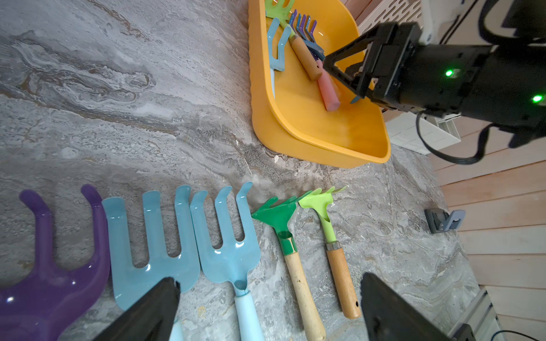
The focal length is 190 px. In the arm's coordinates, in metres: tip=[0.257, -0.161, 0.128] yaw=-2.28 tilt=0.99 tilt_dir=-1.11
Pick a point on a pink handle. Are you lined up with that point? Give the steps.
Pink handle: pixel (330, 100)
Going straight down, the gripper lands at: (210, 273)
Error right in the image ≈ 0.185 m
Error up in the image ≈ 0.265 m
Image right, in the arm's axes = (cos(yaw), sin(yaw)) = (cos(-2.28), sin(-2.28)) = (-0.651, -0.759)
Image up, in the arm's axes = (-sin(yaw), cos(yaw)) = (0.759, -0.651)
Move = error right × image right + error up × image up = 0.185 × (-0.651, -0.759) + 0.265 × (0.759, -0.651) = (0.081, -0.313) m
Target = tip + move = (0.257, -0.161) + (0.081, -0.313) = (0.338, -0.474) m
Distance to move = √(0.081² + (-0.313)²) = 0.323 m
Lined up (within 0.02 m)? 0.323 ≥ 0.02, so no
